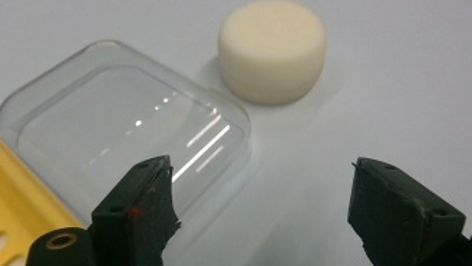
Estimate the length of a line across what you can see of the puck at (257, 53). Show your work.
Actual size ≈ 6.0 cm
Edges: (218, 53), (324, 53)
Apparent size = 324 - 218 = 106 px
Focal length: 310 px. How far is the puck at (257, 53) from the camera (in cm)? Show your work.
Depth = focal length * actual size / apparent size = 310 * 6.0 / 106 = 17.5 cm
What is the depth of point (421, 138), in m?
0.172
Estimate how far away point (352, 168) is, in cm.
16.4
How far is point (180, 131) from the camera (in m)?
0.186
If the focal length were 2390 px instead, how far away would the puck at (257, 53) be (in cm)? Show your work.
Depth = focal length * actual size / apparent size = 2390 * 6.0 / 106 = 135.3 cm
